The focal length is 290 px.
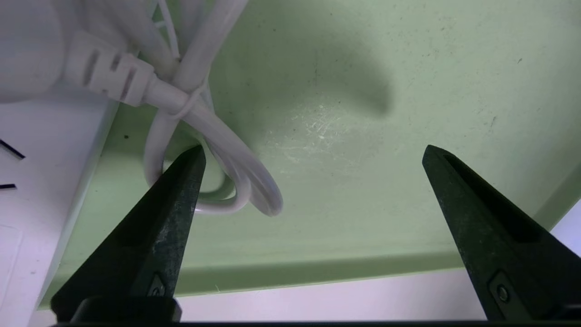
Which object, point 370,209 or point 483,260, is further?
point 370,209

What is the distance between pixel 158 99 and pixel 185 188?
0.03m

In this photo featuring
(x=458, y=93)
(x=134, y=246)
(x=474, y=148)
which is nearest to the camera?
(x=134, y=246)

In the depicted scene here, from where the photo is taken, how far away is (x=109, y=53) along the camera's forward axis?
0.233 feet

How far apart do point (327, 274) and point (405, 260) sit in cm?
6.4

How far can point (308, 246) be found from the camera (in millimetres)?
183

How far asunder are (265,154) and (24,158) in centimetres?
8.5

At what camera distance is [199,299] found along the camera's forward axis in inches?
7.25

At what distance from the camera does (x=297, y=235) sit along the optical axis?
176mm

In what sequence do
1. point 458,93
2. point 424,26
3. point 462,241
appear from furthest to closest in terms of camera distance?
point 458,93
point 424,26
point 462,241

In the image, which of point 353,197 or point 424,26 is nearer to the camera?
point 424,26

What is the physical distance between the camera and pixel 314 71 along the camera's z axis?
123mm

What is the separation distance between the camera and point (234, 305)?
198 millimetres

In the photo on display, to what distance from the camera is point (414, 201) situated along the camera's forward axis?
0.611 ft

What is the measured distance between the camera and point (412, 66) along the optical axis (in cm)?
13.2

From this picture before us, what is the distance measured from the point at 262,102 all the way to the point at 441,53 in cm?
8.4

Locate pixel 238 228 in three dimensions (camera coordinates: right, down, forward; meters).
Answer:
(-0.027, 0.037, 0.160)

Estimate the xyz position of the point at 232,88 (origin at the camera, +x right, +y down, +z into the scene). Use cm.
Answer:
(-2.2, -2.8, 11.4)

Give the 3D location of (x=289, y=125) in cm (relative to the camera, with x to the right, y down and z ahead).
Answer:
(0.1, -1.6, 13.3)

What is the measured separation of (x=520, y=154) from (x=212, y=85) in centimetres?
19.4

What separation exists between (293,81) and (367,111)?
0.137ft

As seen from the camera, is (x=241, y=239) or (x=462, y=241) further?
(x=241, y=239)

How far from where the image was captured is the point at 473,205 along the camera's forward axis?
8.8 cm
